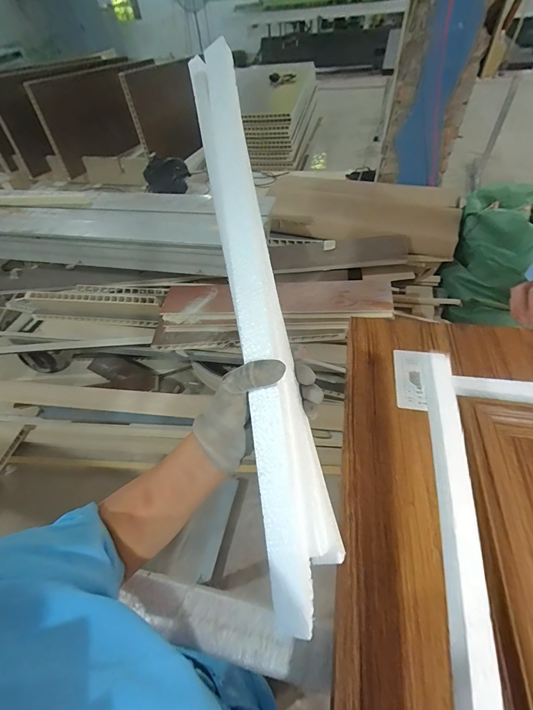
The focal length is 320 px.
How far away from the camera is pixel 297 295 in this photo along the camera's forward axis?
4.306ft

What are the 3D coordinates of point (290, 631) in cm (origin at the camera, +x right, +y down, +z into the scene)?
(1.9, 22.1, 25.5)

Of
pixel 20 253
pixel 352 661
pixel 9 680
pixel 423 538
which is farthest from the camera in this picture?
pixel 20 253

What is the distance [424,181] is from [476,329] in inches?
63.02

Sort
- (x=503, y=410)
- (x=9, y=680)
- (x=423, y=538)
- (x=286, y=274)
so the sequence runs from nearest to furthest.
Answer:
(x=9, y=680), (x=423, y=538), (x=503, y=410), (x=286, y=274)

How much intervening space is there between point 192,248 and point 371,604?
1292 millimetres

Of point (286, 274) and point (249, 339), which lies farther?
point (286, 274)

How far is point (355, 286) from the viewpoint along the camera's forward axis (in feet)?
4.357

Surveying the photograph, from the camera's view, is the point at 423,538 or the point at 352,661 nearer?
the point at 352,661

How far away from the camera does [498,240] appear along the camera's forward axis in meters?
1.402

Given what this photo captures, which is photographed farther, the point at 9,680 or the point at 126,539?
the point at 126,539

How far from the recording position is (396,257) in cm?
136.8

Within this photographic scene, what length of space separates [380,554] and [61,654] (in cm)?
28.8

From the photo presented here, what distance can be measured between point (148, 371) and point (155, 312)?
46.3 centimetres

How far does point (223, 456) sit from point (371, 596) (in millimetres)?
204

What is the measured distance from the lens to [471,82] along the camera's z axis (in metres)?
1.403

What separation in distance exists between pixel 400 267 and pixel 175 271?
1.016 m

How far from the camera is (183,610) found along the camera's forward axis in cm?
36.6

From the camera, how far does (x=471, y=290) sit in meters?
1.495

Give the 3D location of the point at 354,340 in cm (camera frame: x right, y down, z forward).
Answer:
(14.6, -2.4, 52.7)

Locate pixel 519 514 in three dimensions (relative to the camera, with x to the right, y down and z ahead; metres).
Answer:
(0.276, 0.174, 0.348)

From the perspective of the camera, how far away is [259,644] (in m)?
0.341

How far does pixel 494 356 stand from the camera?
48.7 centimetres
